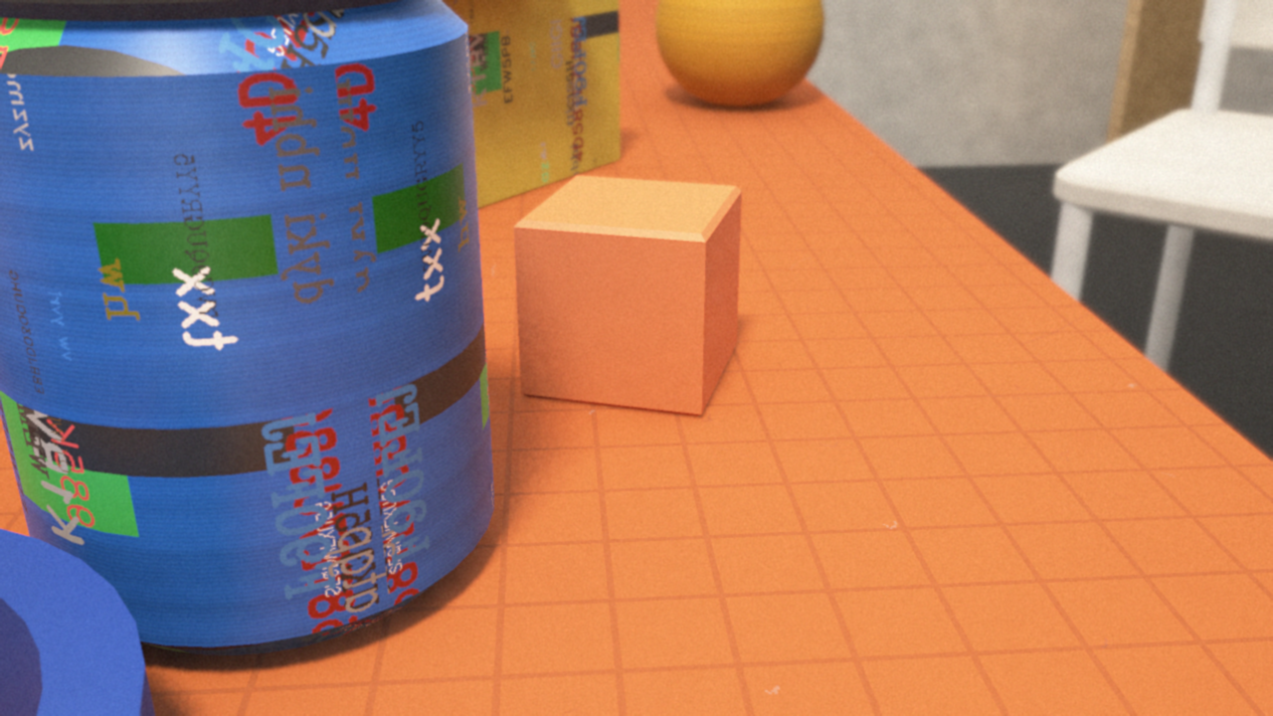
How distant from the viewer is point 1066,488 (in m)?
0.198

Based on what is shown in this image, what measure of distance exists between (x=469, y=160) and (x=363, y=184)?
23mm

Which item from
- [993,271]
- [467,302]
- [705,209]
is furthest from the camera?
[993,271]

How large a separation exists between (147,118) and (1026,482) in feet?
0.491

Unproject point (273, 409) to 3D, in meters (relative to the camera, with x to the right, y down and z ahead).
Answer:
(-0.043, 0.006, 0.138)

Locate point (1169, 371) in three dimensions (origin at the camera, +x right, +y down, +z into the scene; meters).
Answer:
(0.826, 0.021, 1.799)

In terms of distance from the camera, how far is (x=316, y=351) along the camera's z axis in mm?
138

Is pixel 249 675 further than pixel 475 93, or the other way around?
pixel 475 93

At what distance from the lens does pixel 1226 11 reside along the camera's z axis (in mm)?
1293

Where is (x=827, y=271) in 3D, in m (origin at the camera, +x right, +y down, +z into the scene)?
(0.050, -0.022, 0.303)

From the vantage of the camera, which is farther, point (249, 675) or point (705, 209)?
point (705, 209)

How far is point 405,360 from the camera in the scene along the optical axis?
5.79 inches

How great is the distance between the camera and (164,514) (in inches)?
5.57

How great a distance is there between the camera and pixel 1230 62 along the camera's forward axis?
9.716 feet

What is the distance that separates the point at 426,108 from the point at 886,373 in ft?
0.435

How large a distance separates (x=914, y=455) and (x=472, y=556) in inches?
3.24

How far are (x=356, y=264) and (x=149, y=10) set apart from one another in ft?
0.114

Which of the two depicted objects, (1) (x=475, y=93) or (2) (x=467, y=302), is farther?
(1) (x=475, y=93)

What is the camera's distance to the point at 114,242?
5.03 inches

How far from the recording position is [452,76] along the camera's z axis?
146 millimetres

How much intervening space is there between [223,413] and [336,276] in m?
0.021

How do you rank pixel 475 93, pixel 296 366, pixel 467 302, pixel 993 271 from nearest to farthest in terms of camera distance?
pixel 296 366, pixel 467 302, pixel 993 271, pixel 475 93

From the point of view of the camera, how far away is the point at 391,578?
0.156 m
